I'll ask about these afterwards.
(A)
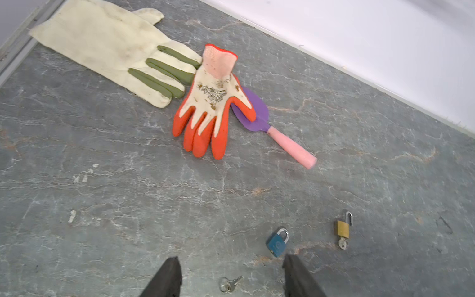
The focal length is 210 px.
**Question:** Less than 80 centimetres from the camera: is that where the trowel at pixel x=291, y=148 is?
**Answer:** yes

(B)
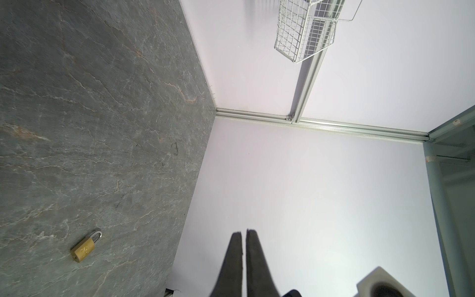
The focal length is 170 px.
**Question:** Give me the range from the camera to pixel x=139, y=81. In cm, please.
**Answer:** 33.1

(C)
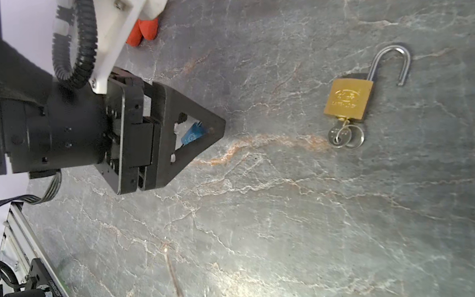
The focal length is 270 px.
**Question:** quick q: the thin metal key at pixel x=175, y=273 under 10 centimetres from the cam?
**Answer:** no

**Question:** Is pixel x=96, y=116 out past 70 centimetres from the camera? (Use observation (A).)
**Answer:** no

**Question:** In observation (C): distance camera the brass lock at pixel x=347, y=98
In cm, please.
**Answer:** 19.9

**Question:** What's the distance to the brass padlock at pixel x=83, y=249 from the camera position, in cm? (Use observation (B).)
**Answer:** 25.6

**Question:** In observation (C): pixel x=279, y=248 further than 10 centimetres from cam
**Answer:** yes

